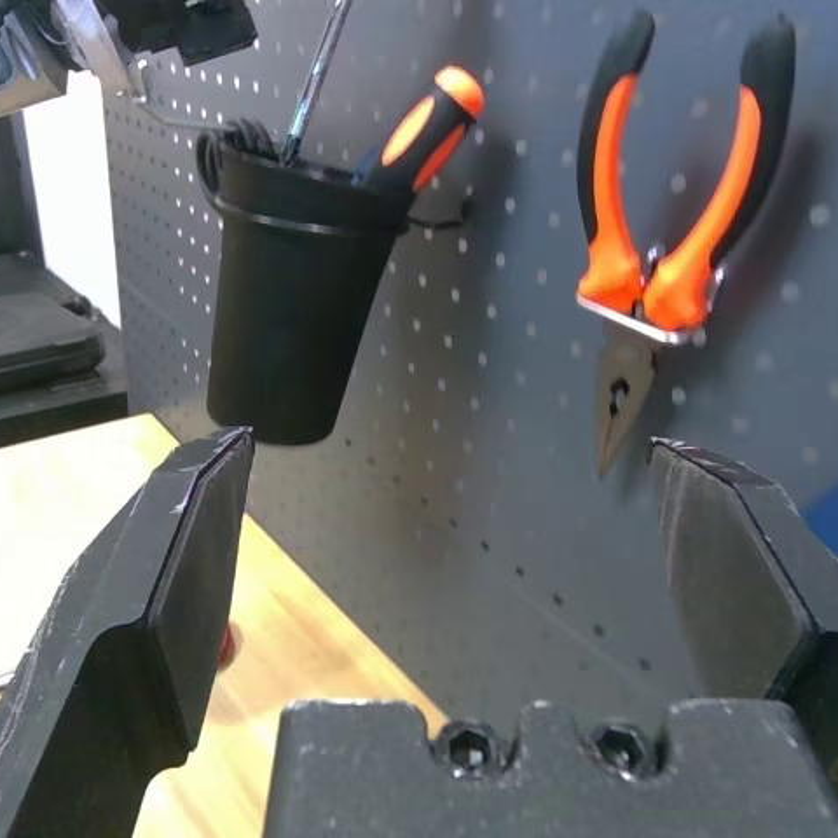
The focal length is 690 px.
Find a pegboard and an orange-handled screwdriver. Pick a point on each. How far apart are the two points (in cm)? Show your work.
Pegboard: pixel (451, 515), depth ≈ 37.9 cm
Orange-handled screwdriver: pixel (425, 140), depth ≈ 27.6 cm
Difference in the image plane ≈ 16.7 cm
Depth difference = 37.9 − 27.6 = 10.3 cm
Distance = √(difference in the image plane² + depth difference²) = √(16.7² + 10.3²) = 19.6 cm
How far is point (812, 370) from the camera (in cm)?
22.2
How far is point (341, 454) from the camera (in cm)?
45.0
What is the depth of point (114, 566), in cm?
8.5
